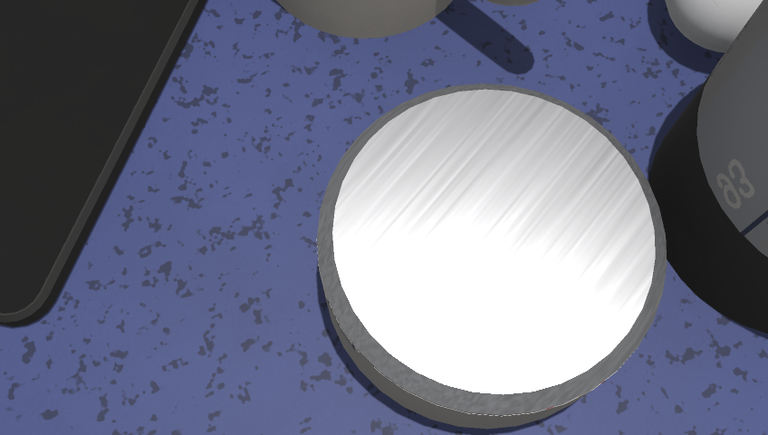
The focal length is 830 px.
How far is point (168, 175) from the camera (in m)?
0.24
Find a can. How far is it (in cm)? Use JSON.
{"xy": [489, 255], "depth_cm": 19.7}
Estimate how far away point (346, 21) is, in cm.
25.0
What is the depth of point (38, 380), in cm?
22.1
